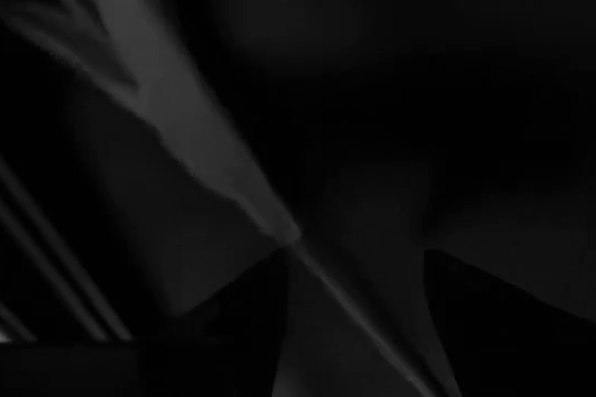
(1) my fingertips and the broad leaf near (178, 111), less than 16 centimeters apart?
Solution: Yep
